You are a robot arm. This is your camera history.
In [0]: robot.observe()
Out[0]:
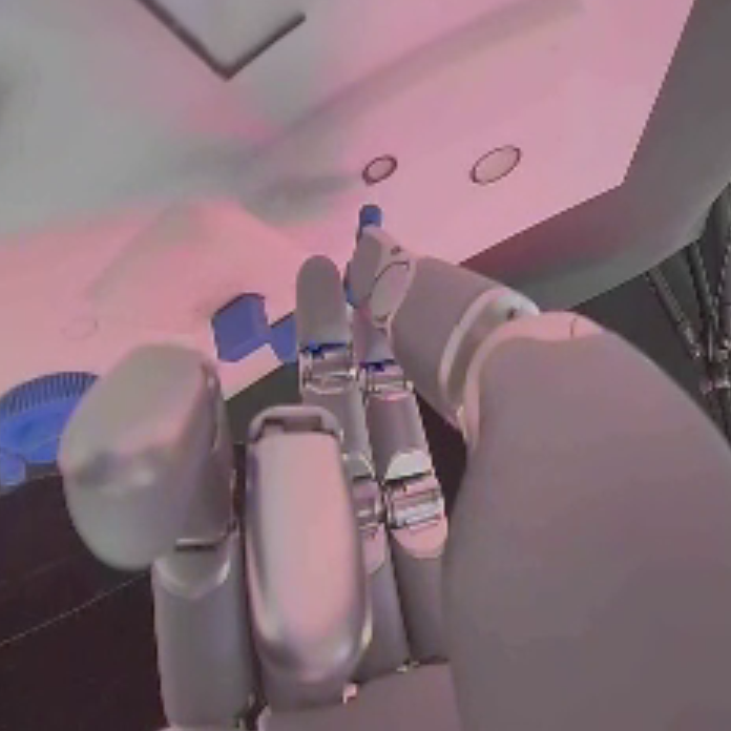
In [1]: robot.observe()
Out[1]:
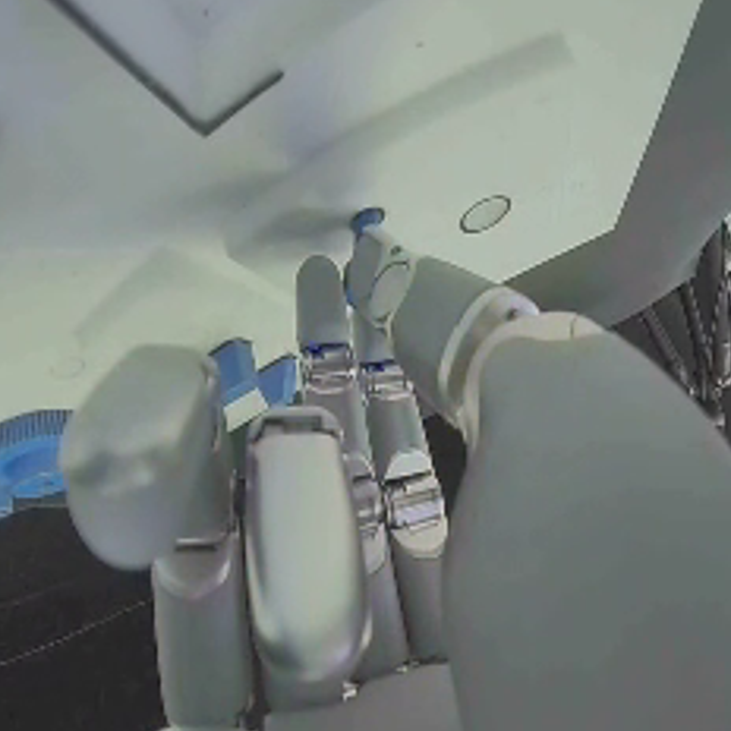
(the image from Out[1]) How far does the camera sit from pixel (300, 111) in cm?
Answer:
9.6 cm
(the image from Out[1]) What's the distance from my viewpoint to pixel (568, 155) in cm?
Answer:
14.6 cm
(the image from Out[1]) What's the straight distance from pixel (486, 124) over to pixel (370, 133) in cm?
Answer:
3.8 cm
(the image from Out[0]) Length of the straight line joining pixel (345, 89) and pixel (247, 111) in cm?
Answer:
2.5 cm
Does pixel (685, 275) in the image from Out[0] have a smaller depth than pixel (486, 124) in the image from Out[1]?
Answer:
no
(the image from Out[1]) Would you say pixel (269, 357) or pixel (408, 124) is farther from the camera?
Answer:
pixel (269, 357)
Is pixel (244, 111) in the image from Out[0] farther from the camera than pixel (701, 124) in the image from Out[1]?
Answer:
no
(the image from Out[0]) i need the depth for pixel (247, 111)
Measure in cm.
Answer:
10.2 cm
